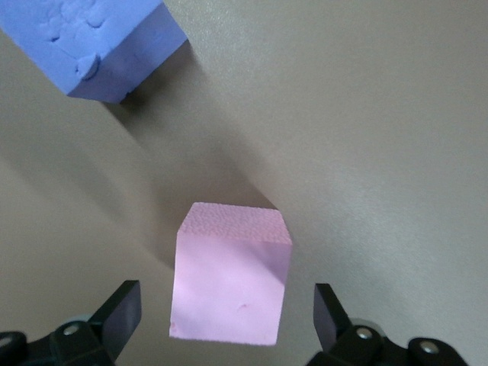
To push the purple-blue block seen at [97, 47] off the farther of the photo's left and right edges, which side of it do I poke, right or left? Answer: Left.
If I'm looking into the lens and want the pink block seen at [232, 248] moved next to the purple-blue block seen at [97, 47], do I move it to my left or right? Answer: Right.
